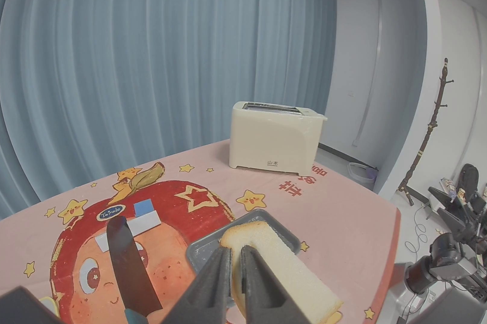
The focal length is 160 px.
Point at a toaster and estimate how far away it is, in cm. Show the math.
Pixel: (272, 136)
Edges: (230, 133), (318, 143)
Size in the image = √((318 − 230)² + (143 − 133)²) = 89 px
True size ≈ 21.6 cm
Distance from the camera = focal length × true size ÷ size in the image = 160 × 21.6 ÷ 89 = 38.8 cm
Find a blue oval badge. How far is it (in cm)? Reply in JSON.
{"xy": [112, 211], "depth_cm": 27.3}
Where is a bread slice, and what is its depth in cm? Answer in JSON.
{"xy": [318, 302], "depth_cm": 6.1}
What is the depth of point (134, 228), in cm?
22.8
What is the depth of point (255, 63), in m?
1.06
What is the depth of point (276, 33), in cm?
102.8
